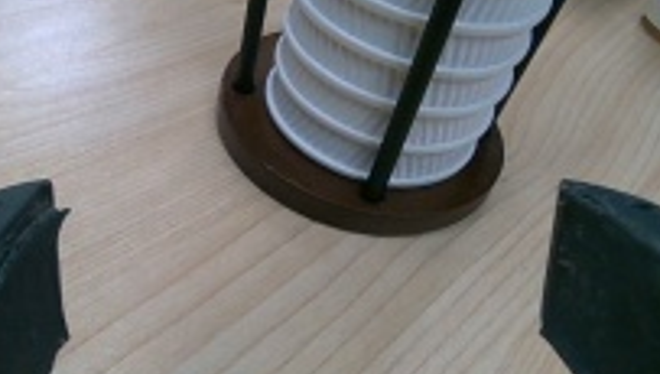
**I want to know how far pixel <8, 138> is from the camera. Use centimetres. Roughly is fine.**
22

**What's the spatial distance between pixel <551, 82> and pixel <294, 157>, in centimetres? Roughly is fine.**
16

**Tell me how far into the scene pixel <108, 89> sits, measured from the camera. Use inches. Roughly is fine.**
10

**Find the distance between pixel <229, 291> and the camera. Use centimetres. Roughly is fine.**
21

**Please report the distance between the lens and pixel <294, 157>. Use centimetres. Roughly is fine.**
24

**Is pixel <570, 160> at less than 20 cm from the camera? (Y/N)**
N

